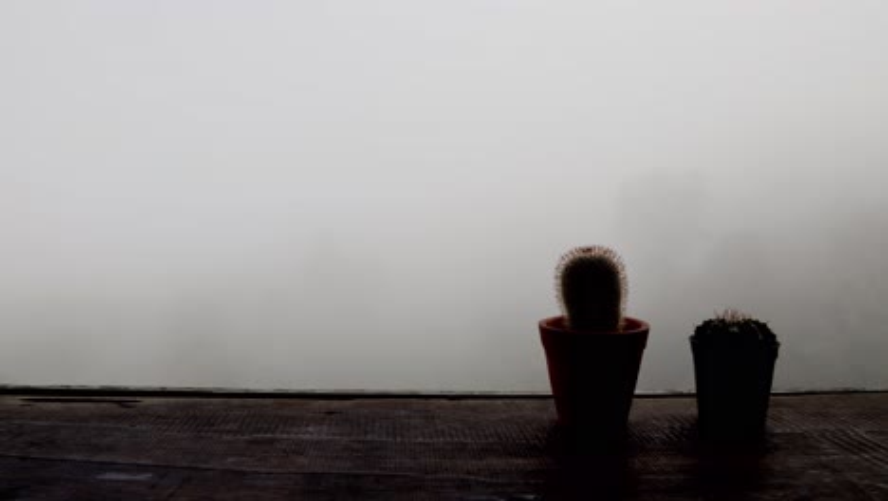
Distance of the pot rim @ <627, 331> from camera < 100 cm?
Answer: Yes
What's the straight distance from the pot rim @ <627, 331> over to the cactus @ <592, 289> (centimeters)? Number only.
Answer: 3.6
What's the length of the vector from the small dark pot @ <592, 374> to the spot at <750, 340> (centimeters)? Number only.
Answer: 10.0
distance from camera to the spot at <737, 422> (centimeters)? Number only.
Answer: 73.9
